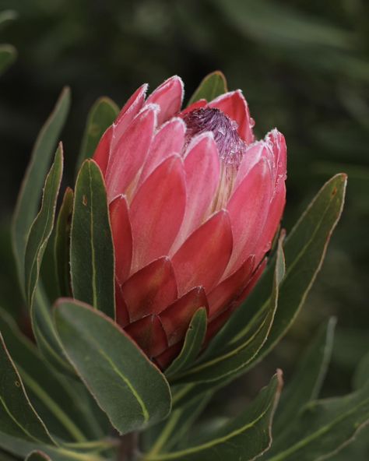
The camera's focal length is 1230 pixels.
(1) How long is the bracts forming cup shape physically?
[A] 4.5 cm [B] 9.0 cm [C] 2.3 cm
Solution: [B] 9.0 cm
(2) Which is more close to camera, the bracts forming cup shape or the narrow elongated leaf at pixel x=36, y=180?
[A] the bracts forming cup shape [B] the narrow elongated leaf
Solution: [A] the bracts forming cup shape
(3) To pick up the bracts forming cup shape, how wide is it across?
[A] 2.6 cm [B] 5.7 cm
Solution: [B] 5.7 cm
(4) Who is nearer to the camera, the pale pink inner petal at pixel x=198, y=183 or the leaf with pale edge at pixel x=306, y=378?
[A] the pale pink inner petal [B] the leaf with pale edge
Solution: [A] the pale pink inner petal
